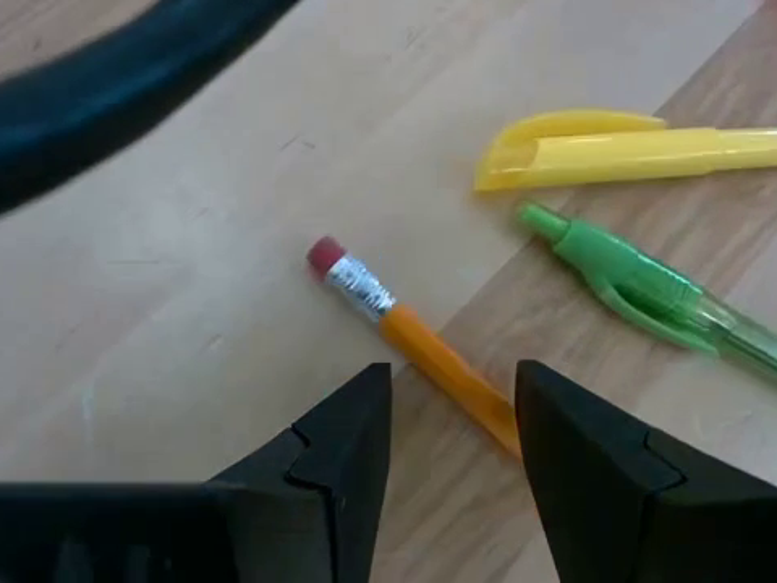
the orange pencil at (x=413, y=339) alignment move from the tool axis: 0.009 m left / 0.009 m up.
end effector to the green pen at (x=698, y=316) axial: 0.017 m.
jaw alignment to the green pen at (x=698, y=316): 0.058 m right / 0.009 m up.
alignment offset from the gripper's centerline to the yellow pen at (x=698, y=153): 0.060 m right / 0.045 m up.
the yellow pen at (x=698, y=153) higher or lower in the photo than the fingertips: Higher.
